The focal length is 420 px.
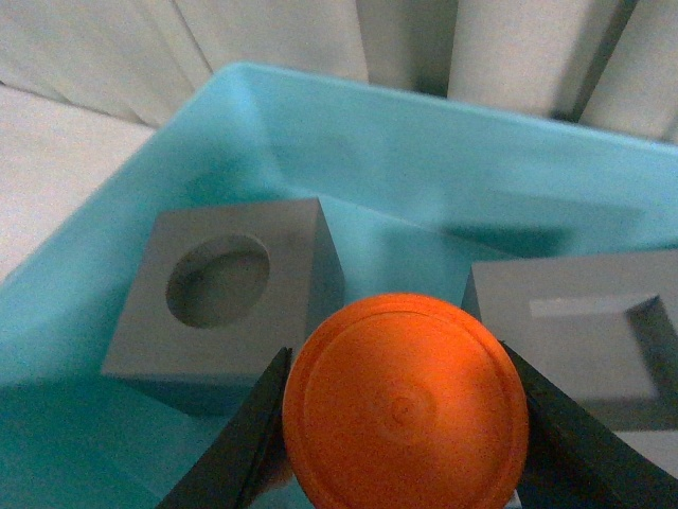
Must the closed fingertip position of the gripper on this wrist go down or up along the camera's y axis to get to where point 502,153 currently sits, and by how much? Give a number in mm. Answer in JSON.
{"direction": "up", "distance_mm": 75}

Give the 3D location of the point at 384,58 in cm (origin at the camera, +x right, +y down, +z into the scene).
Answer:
(2.4, -11.0, 23.1)

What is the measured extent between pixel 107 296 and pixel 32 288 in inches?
1.56

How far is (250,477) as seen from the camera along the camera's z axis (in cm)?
6.3

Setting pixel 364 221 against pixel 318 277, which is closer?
pixel 318 277

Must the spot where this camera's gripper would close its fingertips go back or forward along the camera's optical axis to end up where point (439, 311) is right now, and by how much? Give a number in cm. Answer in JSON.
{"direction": "back", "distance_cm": 1.8}

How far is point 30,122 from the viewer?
438 mm

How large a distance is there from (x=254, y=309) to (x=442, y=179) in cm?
13.2

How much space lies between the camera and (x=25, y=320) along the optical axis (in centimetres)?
19.0

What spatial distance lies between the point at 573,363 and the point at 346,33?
18.9 centimetres

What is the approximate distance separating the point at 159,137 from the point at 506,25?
17.6 cm

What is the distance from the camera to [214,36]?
25.4 centimetres

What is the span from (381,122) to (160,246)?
0.437 ft

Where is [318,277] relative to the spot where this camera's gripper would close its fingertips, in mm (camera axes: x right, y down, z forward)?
(-18, -14, 99)

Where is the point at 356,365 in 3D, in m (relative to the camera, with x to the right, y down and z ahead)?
(0.003, 0.020, 0.079)

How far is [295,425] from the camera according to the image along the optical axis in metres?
0.075

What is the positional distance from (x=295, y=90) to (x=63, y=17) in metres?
0.210

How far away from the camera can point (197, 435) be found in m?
0.232

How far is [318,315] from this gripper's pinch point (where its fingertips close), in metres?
0.095

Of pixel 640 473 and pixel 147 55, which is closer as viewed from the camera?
pixel 640 473

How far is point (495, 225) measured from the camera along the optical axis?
0.250 m

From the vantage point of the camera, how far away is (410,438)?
0.074m

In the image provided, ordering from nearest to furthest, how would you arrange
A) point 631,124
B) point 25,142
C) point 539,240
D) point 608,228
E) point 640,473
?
point 640,473 < point 631,124 < point 608,228 < point 539,240 < point 25,142

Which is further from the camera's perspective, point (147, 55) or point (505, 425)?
point (147, 55)

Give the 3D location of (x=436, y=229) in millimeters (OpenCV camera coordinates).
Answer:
(65, -20, 284)

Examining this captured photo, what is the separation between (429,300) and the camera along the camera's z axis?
0.272ft

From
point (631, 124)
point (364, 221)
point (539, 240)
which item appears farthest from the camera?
point (364, 221)
